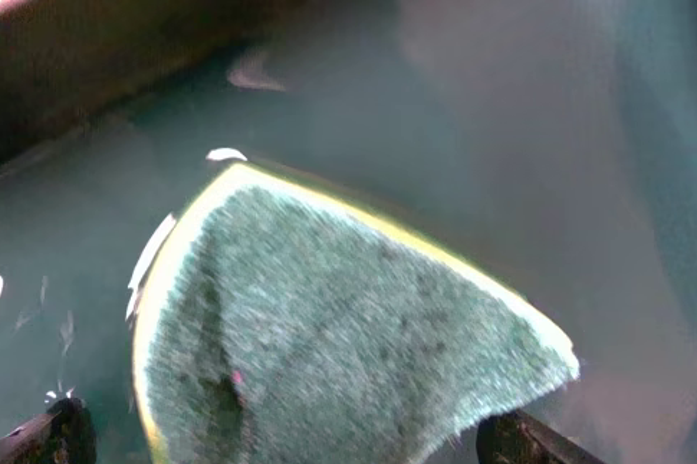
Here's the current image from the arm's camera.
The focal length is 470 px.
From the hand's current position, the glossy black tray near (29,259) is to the left.
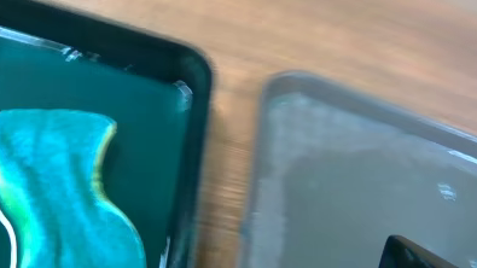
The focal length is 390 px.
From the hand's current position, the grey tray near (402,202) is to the right.
